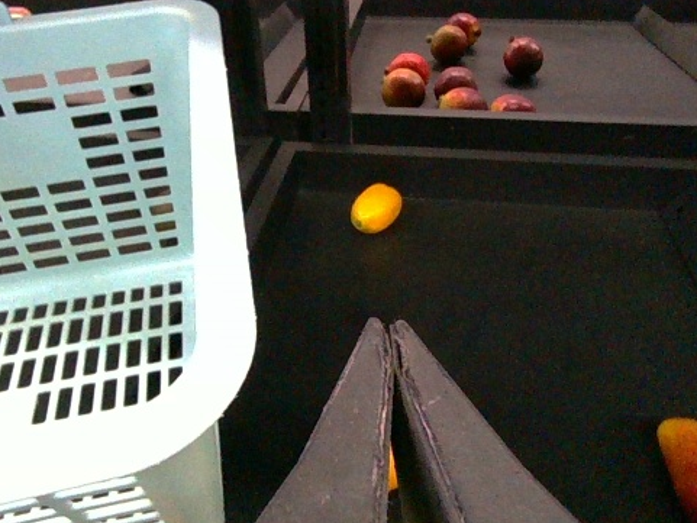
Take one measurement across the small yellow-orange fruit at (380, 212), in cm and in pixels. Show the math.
Physical span ≈ 6.1 cm
Edge pixels: (360, 193), (391, 223)
Span in the image = √((391 - 360)² + (223 - 193)²) = 43 px
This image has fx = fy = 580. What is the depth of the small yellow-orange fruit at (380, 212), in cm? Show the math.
Depth = focal length × physical span / span in the image = 580 × 6.1 / 43 = 82.3 cm
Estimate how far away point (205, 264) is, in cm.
19.3
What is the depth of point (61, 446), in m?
0.141
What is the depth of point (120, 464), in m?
0.139
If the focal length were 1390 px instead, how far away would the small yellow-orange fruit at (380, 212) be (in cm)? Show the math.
Depth = focal length × physical span / span in the image = 1390 × 6.1 / 43 = 197.2 cm
